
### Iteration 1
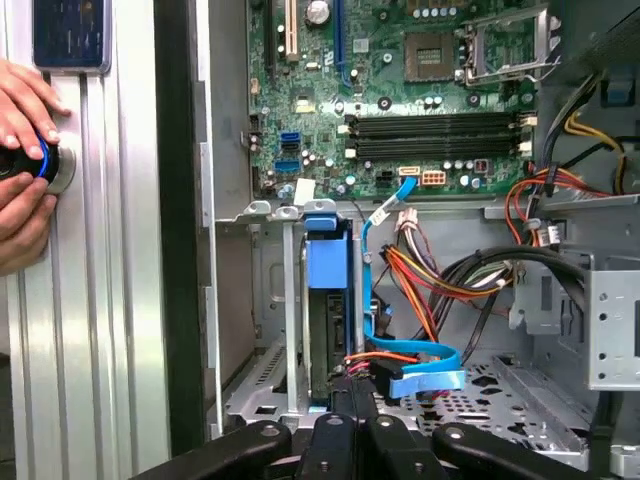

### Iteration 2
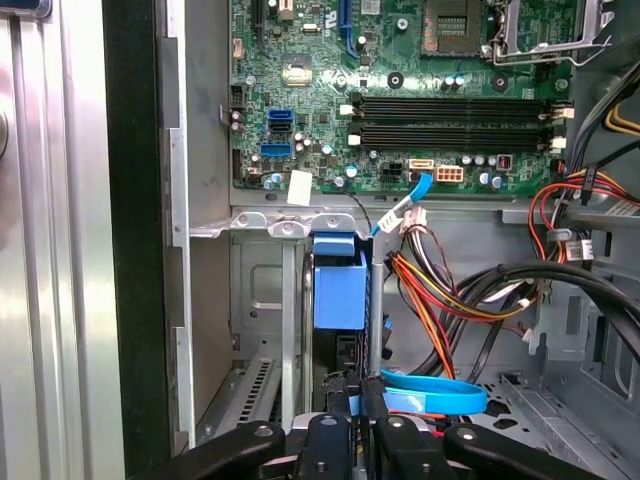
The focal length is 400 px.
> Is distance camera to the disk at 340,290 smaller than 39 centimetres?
yes
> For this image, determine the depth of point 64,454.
34.8 centimetres
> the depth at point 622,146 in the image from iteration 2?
29.4 centimetres
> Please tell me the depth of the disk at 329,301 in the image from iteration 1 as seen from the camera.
21.9 centimetres
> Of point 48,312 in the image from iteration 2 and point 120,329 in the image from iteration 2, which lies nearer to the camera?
point 120,329 in the image from iteration 2
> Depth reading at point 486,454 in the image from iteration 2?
10.2 centimetres
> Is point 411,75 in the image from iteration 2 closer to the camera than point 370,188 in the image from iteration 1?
yes
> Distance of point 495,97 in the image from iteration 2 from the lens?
28.3 centimetres
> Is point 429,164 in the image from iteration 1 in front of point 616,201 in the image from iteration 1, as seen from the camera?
no
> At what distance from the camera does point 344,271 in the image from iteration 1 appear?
21.3 centimetres
